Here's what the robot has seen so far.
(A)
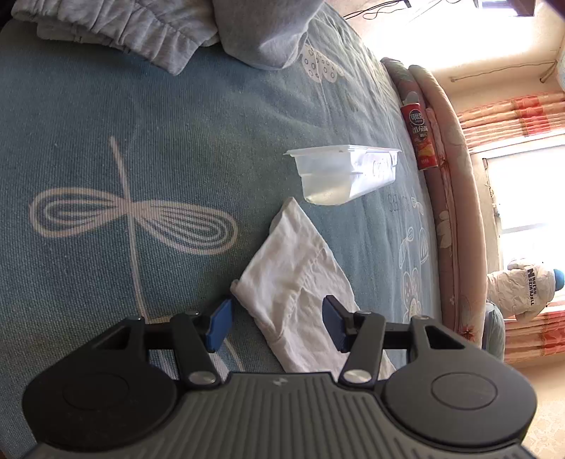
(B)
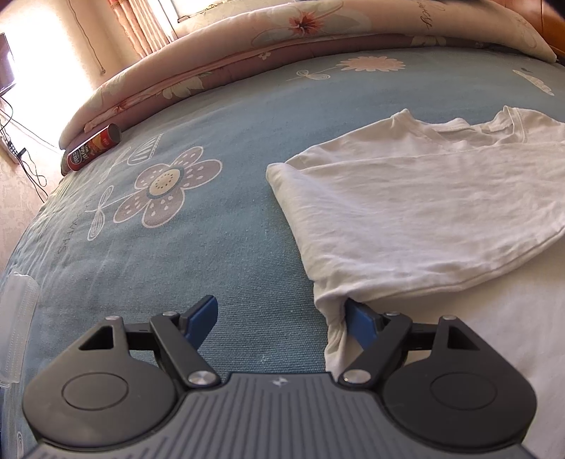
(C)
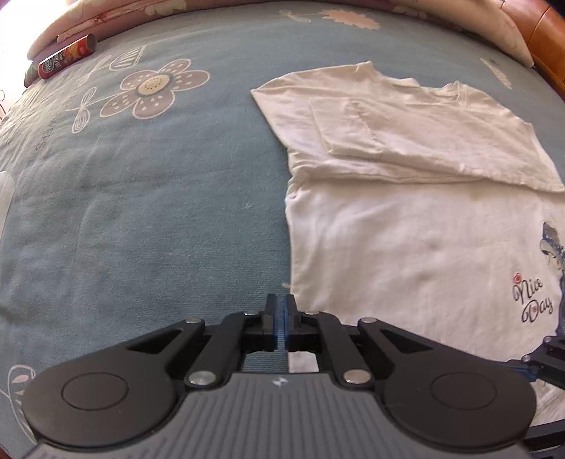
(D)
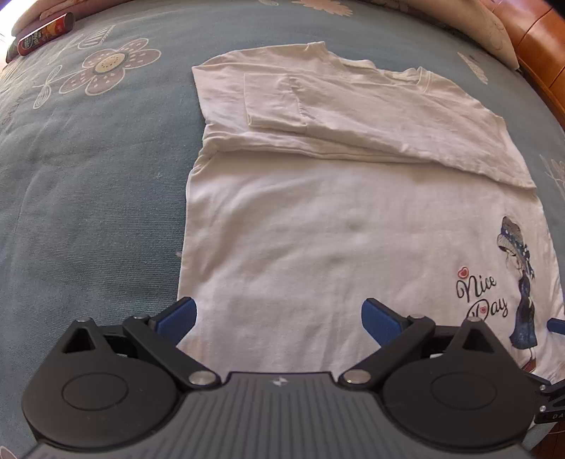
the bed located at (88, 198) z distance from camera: 0.187m
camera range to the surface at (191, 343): 0.152m
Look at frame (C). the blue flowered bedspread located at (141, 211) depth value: 0.220m
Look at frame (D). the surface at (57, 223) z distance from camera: 0.176m
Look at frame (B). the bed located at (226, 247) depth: 0.218m
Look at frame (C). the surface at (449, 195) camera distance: 0.226m
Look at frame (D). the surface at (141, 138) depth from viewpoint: 0.215m
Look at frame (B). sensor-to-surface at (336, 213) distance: 0.179m
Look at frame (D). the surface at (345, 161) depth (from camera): 0.228m
